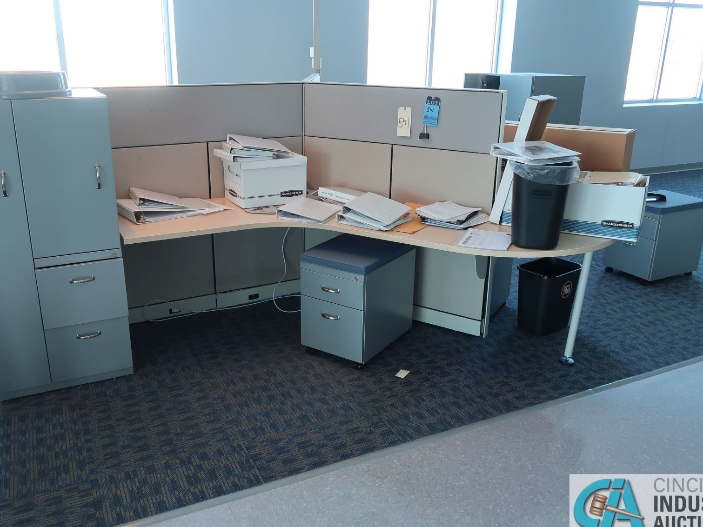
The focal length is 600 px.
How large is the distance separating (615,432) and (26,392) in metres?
2.15

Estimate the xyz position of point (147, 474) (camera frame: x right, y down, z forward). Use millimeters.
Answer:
(-675, 696, 1963)

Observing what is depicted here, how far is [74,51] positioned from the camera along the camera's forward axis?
13.9ft

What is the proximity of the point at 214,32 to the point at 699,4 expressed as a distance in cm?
574

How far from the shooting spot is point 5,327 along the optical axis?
2.26m

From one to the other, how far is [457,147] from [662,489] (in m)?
1.89

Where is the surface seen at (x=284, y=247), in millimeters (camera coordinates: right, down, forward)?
(-376, -89, 3307)

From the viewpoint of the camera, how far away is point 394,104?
9.39ft

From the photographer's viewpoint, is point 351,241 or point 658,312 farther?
point 658,312

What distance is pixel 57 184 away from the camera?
86.5 inches

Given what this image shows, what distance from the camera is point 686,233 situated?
12.0 ft

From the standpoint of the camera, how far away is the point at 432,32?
220 inches

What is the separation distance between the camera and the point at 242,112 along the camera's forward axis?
295 cm

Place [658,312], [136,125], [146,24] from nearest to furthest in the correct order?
1. [136,125]
2. [658,312]
3. [146,24]

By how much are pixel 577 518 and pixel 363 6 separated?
4667 millimetres

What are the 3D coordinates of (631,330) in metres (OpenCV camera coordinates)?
(1.41, 0.34, 3.09)

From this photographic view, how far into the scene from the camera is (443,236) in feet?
8.23

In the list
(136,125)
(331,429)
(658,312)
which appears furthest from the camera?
(658,312)

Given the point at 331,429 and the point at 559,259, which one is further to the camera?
the point at 559,259

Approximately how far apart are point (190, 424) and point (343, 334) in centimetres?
75

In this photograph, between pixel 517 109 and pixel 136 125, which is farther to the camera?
pixel 517 109

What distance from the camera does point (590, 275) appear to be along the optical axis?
12.7ft

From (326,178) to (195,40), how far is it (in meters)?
2.04
